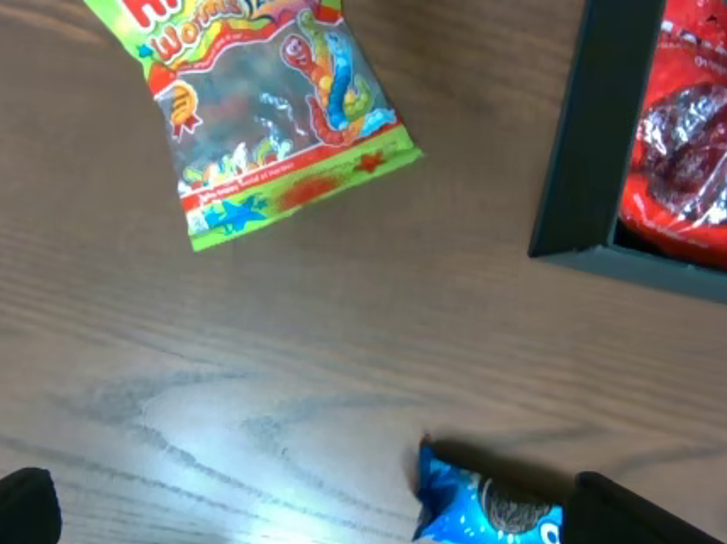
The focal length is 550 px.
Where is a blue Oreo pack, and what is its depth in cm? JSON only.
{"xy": [499, 526], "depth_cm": 30.0}
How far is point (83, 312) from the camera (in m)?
0.332
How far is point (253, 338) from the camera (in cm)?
33.5
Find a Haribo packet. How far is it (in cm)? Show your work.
Pixel: (285, 127)
Opposite edges: (165, 118), (351, 37)
Size in pixels = √((351 - 165)² + (118 - 37)²) = 203 px
Physical size ≈ 11.5 cm
Depth = focal length × physical size / size in pixels = 550 × 11.5 / 203 = 31.2 cm
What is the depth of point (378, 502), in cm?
33.9
